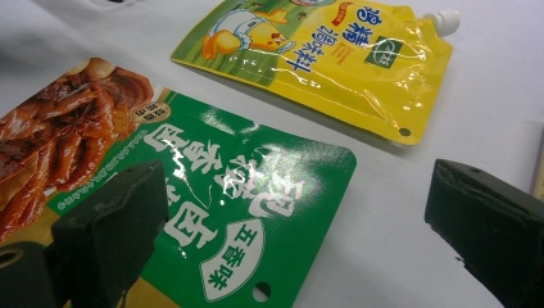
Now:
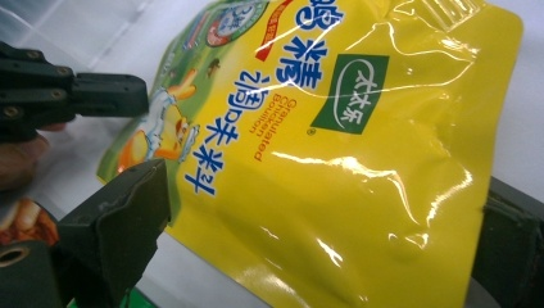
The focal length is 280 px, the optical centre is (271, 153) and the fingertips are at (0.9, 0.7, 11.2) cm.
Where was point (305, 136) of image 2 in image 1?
[362, 63]
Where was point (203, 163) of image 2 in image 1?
[302, 57]
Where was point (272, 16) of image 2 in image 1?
[341, 5]
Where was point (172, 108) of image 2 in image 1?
[266, 25]
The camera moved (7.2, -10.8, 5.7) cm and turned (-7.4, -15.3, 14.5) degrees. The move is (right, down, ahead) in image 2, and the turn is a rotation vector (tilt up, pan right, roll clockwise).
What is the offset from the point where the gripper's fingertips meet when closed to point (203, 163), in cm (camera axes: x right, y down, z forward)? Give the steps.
Same point in image 1: (302, 57)
Lens distortion: small
With the camera's turn undone = (302, 57) rotated by (7.4, 15.3, -14.5) degrees = (351, -8)
Disparity in y = -8 - 163 = -171 px
Pixels from centre = -8 - 153 = -161 px
Depth = (focal length · move down - pixels from centre · move ahead) / disparity = (280 · (-10.8) - (-161) · 5.7) / (-171) = (-3024 - (-917.7)) / (-171) = -2106.3 / (-171) = 12.3 cm
Right of the camera = (x - centre x) · depth / focal length = (203 - 271) · 12.3 / 280 = -3.0 cm
Down from the camera = (y - centre y) · depth / focal length = (163 - 153) · 12.3 / 280 = 0.4 cm
From the fingertips = (right, down, depth) - fingertips = (-3.0, 0.4, 12.3) - (0.9, 0.7, 11.2) = (-3.9, -0.3, 1.1) cm
Would the fingertips close on that exact spot? maybe
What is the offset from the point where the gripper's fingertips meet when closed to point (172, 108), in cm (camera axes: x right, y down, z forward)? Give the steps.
Same point in image 1: (266, 25)
Lens distortion: small
With the camera's turn undone = (266, 25) rotated by (7.4, 15.3, -14.5) degrees = (304, -28)
Disparity in y = -28 - 108 = -136 px
Pixels from centre = -28 - 153 = -181 px
Depth = (focal length · move down - pixels from centre · move ahead) / disparity = (280 · (-10.8) - (-181) · 5.7) / (-136) = (-3024 - (-1031.7)) / (-136) = -1992.3 / (-136) = 14.6 cm
Right of the camera = (x - centre x) · depth / focal length = (172 - 271) · 14.6 / 280 = -5.2 cm
Down from the camera = (y - centre y) · depth / focal length = (108 - 153) · 14.6 / 280 = -2.3 cm
From the fingertips = (right, down, depth) - fingertips = (-5.2, -2.3, 14.6) - (0.9, 0.7, 11.2) = (-6.1, -3.0, 3.4) cm
Would the fingertips close on that exact spot? no
